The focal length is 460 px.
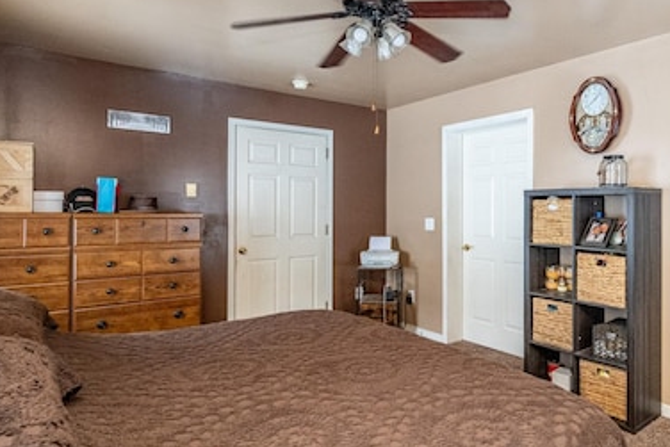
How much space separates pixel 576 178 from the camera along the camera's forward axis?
3079 mm

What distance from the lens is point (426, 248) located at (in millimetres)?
4567

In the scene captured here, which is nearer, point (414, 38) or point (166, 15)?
point (414, 38)

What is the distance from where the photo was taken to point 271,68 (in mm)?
3731

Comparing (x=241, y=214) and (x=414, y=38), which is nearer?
(x=414, y=38)

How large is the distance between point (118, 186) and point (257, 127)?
1218 mm

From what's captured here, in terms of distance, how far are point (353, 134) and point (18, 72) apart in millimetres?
2660

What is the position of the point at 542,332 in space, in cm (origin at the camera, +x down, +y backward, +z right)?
(74, -296, 143)

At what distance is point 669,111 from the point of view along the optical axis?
2.52 metres

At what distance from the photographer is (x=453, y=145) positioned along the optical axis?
14.1 feet

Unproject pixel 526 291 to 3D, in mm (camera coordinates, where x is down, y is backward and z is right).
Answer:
(473, -3044, 1351)

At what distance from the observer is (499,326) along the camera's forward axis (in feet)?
13.3

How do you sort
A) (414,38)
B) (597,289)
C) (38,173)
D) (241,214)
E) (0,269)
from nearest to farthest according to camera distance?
(414,38)
(597,289)
(0,269)
(38,173)
(241,214)

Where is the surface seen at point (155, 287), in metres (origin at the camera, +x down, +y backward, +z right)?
(0.44, -3.50, -1.18)

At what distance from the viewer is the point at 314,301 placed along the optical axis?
15.4ft

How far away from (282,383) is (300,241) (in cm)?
317

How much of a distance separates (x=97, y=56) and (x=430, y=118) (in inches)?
108

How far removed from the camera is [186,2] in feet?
8.64

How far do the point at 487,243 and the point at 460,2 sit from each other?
273cm

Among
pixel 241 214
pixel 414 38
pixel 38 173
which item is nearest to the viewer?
pixel 414 38

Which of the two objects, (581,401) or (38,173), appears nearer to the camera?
(581,401)

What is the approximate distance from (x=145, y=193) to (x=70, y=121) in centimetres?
69

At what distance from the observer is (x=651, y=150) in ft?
8.61
